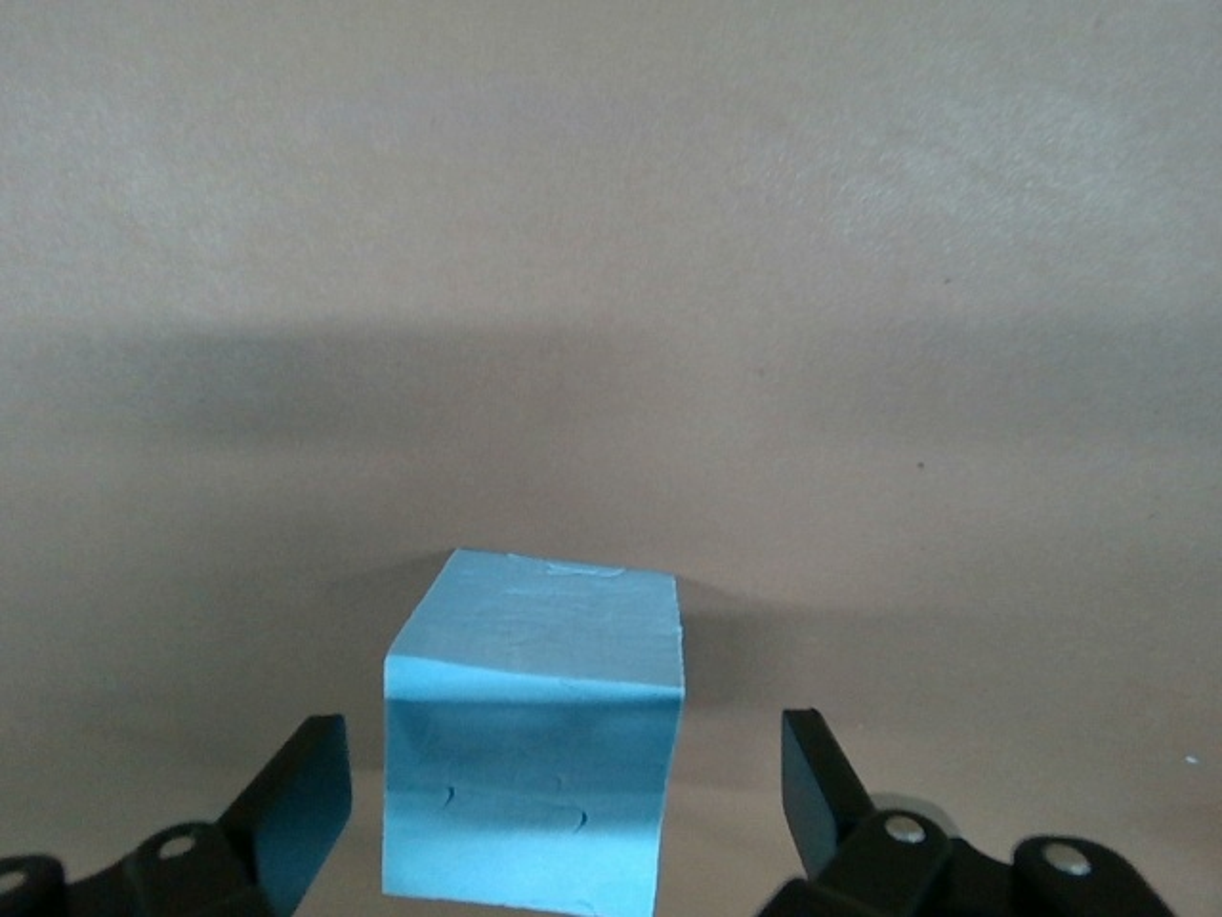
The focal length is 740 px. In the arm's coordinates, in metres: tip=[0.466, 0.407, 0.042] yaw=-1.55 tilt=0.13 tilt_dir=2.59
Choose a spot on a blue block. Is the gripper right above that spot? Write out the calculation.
Blue block: pixel (537, 669)
Going straight down, the gripper lands at: (567, 730)
Offset right in the picture: about -0.004 m
Offset up in the picture: about 0.022 m
Picture right, in the arm's axes = (cos(yaw), sin(yaw)) = (cos(-1.55), sin(-1.55)) = (0.021, -1.000)
Picture up, in the arm's axes = (-sin(yaw), cos(yaw)) = (1.000, 0.021)
Move = offset right * picture right + offset up * picture up = -0.004 * (0.021, -1.000) + 0.022 * (1.000, 0.021) = (0.022, 0.004) m
Target = tip + move = (0.466, 0.407) + (0.022, 0.004) = (0.488, 0.411) m
Distance to move = sqrt(0.022^2 + 0.004^2) = 0.022 m
Lined up (within 0.02 m)? 0.022 >= 0.02, so no
